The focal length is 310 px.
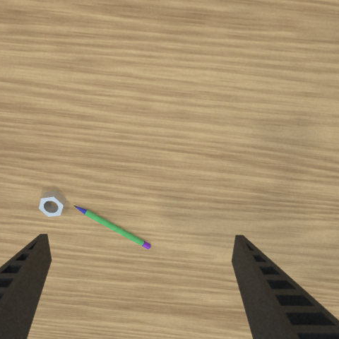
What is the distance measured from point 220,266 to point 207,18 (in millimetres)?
292

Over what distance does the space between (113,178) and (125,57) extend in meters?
0.130

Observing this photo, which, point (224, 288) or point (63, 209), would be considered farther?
point (224, 288)

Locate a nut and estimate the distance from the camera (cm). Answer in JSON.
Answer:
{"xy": [49, 207], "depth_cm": 35.8}

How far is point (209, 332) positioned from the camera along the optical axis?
0.475m

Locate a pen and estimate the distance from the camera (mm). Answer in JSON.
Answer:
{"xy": [114, 227], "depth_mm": 373}

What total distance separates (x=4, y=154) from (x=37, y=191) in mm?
55

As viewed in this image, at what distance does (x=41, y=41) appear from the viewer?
28.0cm

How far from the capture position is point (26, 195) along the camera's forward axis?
1.167 feet

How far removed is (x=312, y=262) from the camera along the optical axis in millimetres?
415

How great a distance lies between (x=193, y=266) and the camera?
16.25 inches

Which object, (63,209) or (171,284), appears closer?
(63,209)

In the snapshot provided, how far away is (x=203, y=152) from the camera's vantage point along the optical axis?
338 millimetres

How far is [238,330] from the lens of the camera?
0.473m

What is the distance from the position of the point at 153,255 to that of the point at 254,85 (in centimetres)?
23.7

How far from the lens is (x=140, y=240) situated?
38.5 centimetres

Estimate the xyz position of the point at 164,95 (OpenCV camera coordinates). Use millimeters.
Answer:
(-5, -72, 309)

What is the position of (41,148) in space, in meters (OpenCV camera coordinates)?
(-0.138, -0.023, 0.329)
